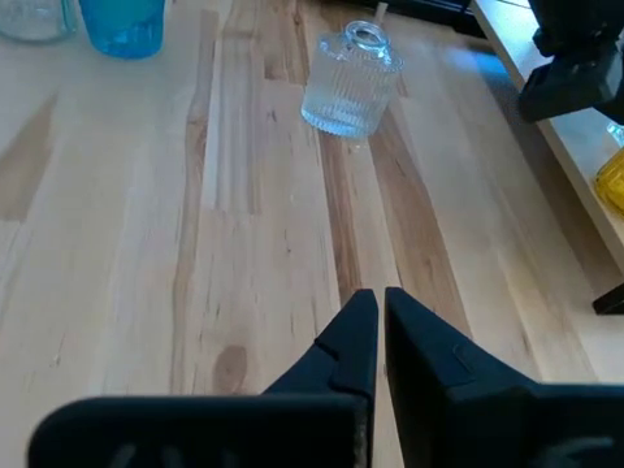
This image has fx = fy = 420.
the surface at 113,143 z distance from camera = 0.30 meters
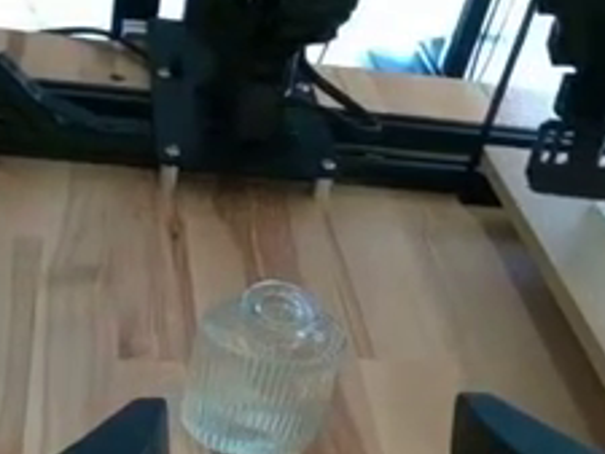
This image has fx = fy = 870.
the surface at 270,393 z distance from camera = 0.39 meters
